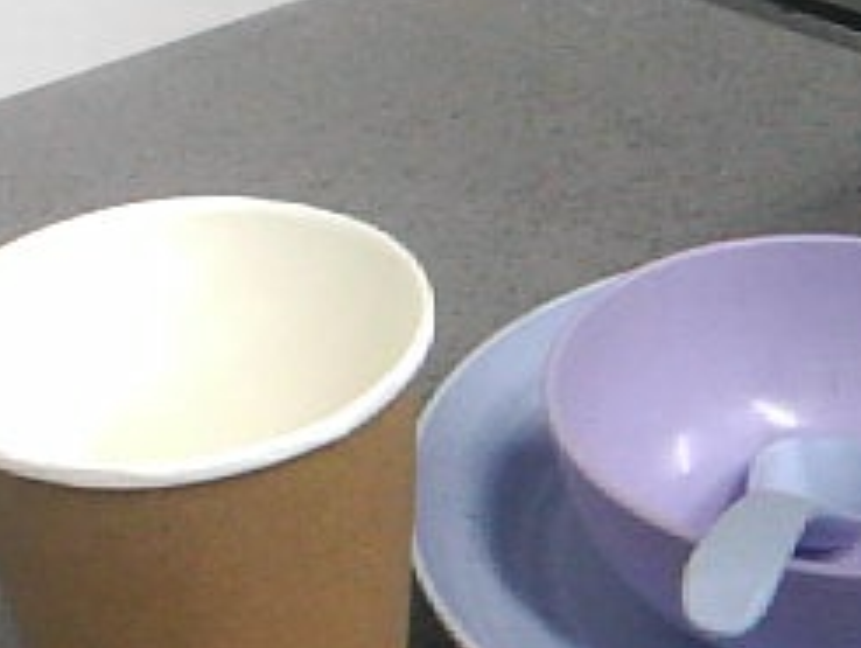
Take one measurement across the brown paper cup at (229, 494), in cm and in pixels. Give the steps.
Physical size: about 7.6 cm
Edges: (1, 589), (415, 418)
Size in the image = sqrt((415 - 1)^2 + (589 - 418)^2) = 448 px
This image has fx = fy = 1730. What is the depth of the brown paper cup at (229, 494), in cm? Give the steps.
Distance = focal length * physical size / size in the image = 1730 * 7.6 / 448 = 29.3 cm
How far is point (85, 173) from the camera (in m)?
0.643
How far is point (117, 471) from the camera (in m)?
0.265
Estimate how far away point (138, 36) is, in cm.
73.9
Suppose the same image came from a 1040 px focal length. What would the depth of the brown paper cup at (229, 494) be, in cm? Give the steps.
Distance = focal length * physical size / size in the image = 1040 * 7.6 / 448 = 17.6 cm
